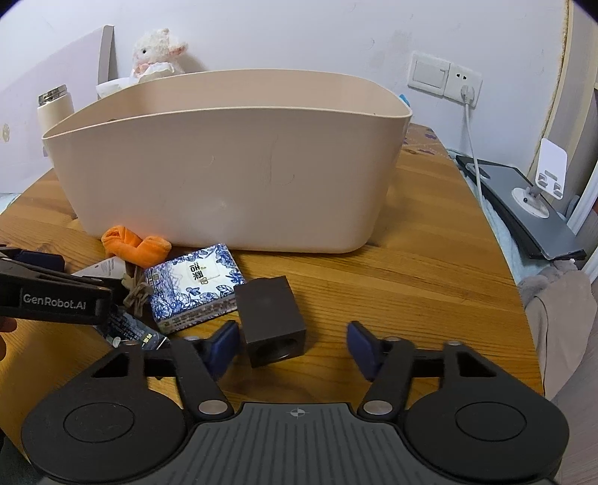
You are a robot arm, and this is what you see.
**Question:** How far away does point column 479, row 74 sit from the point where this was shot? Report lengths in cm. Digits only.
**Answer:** 41.6

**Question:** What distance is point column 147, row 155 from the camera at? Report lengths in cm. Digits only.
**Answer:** 14.7

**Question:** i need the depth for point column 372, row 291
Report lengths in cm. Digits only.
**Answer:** 20.2

